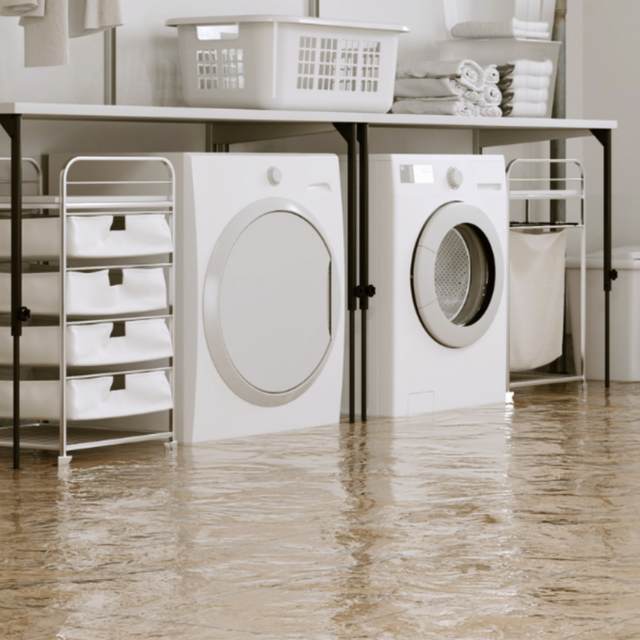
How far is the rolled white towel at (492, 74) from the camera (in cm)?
847.6
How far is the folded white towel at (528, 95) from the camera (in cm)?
869.8
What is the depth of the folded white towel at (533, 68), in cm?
869.0
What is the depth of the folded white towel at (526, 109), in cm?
869.0
